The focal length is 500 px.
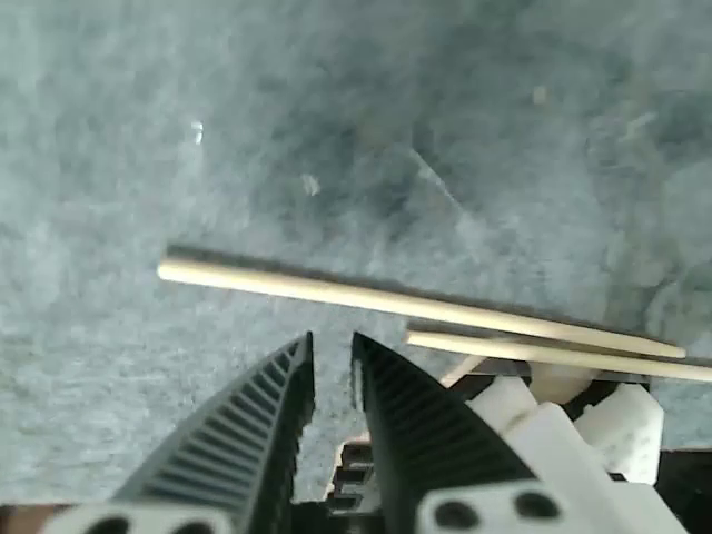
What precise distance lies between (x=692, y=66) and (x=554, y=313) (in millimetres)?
83

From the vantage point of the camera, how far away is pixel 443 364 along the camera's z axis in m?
0.177

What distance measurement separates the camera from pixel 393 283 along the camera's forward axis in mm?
155

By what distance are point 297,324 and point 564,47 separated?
0.346 ft

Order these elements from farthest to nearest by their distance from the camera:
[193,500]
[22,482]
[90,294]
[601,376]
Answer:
[601,376] → [22,482] → [90,294] → [193,500]

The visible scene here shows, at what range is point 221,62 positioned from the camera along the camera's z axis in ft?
0.377

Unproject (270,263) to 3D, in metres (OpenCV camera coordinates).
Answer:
(-0.024, -0.001, 0.143)

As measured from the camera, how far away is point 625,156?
0.146m

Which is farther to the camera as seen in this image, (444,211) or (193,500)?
(444,211)

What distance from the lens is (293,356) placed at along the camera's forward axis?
0.401 ft

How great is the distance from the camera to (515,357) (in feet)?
0.595

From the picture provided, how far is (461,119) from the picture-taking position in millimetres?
131

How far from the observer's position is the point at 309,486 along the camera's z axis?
20.0 centimetres

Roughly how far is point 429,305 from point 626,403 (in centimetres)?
9.7

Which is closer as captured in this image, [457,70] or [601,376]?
[457,70]

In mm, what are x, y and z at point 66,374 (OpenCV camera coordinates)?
(-86, 32, 151)

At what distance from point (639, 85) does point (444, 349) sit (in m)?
0.097
